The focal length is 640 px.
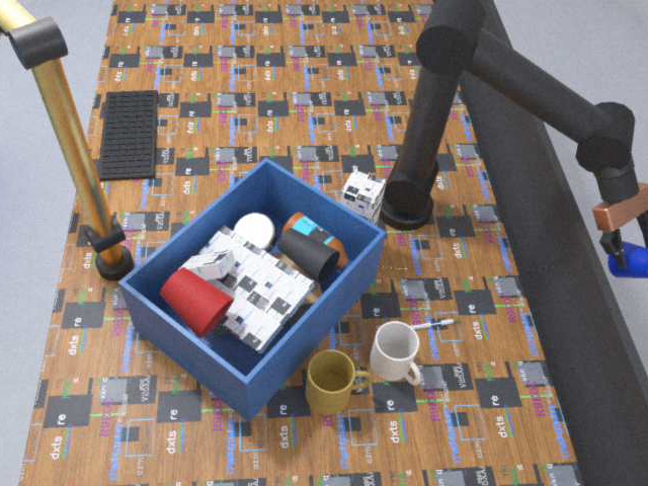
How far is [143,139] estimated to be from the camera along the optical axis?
5.027ft

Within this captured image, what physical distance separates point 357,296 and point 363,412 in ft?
0.789

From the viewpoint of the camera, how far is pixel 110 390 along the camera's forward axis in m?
1.170

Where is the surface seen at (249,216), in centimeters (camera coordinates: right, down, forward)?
(-14.9, -5.3, 127.0)

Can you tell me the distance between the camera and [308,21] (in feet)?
6.178

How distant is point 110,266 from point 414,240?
2.142 ft

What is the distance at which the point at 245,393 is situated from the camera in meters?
1.051

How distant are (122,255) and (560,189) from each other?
0.933 metres

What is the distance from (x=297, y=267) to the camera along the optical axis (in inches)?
49.89

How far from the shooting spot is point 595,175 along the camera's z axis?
1277 millimetres

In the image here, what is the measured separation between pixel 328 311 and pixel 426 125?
0.398 meters

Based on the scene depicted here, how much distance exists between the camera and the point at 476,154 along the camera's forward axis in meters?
1.600

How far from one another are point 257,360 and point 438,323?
14.63 inches

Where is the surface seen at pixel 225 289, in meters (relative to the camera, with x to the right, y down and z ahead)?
(-0.184, 0.086, 1.180)

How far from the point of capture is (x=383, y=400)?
1197 millimetres

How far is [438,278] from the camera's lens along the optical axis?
136.9 centimetres

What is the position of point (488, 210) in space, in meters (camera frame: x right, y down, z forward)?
(0.381, -0.076, 1.494)

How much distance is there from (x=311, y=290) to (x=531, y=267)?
641 mm
